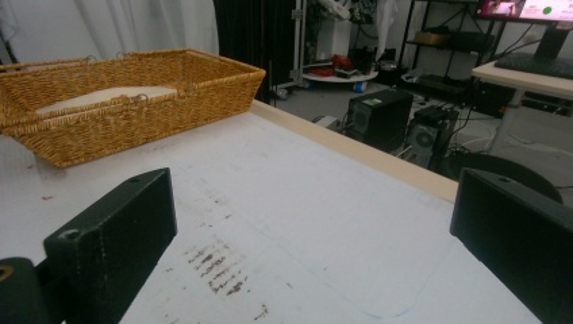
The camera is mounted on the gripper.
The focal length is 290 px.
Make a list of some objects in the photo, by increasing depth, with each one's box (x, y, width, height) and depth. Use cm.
1. white desk: [0, 103, 538, 221], 33.3 cm
2. brown wicker basket: [0, 49, 265, 118], 49.5 cm
3. black round stool: [437, 154, 125, 50], 89.7 cm
4. white desk: [472, 62, 101, 92], 102.3 cm
5. black keyboard: [495, 53, 78, 27], 122.3 cm
6. black computer tower: [405, 107, 54, 63], 140.9 cm
7. black curtain: [214, 0, 56, 103], 143.0 cm
8. white curtain: [0, 0, 219, 62], 143.0 cm
9. black computer tower: [345, 89, 69, 64], 160.0 cm
10. black computer tower: [474, 82, 41, 35], 235.5 cm

